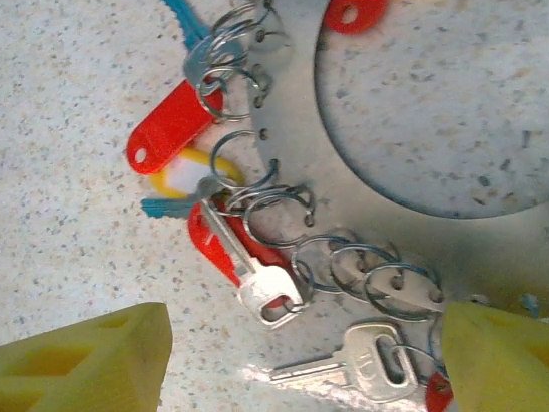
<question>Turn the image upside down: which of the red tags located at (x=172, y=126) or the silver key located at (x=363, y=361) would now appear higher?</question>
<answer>The silver key.</answer>
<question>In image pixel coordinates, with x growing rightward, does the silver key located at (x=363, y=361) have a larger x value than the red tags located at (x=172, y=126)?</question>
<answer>Yes.</answer>
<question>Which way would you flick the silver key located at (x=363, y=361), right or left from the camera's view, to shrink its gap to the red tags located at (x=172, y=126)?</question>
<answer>Left.</answer>
